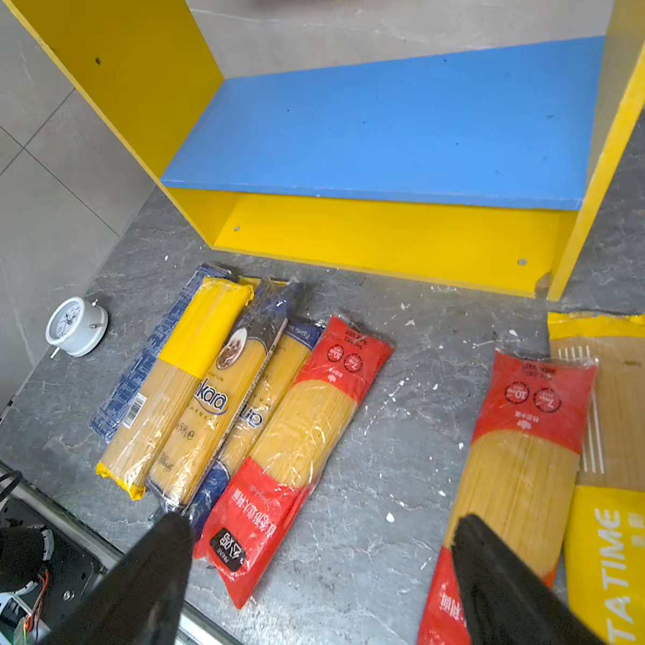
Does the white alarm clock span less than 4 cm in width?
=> No
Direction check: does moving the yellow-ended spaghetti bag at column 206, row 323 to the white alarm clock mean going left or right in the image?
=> Left
